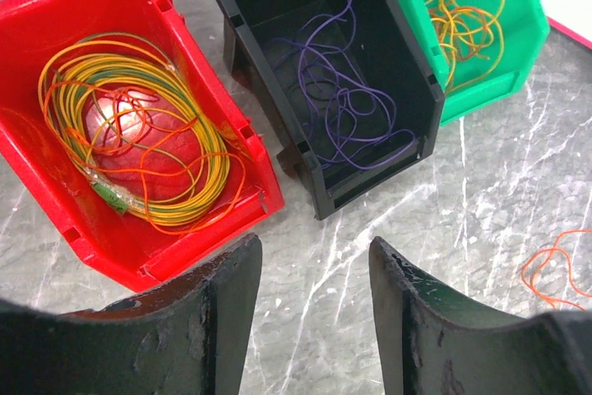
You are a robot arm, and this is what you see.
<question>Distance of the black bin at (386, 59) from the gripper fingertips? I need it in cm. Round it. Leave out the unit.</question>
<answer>19</answer>
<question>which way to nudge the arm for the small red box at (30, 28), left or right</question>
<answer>left</answer>
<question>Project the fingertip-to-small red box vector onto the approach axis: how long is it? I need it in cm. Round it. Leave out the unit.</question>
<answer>12</answer>
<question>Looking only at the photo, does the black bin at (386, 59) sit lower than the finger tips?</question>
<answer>no</answer>
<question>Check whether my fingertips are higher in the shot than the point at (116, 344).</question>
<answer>yes</answer>
